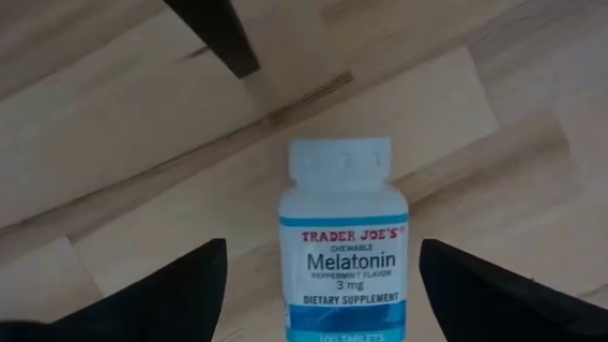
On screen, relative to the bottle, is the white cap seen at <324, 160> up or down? up
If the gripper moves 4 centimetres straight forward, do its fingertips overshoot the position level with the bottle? Yes
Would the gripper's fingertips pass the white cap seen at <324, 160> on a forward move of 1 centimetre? No
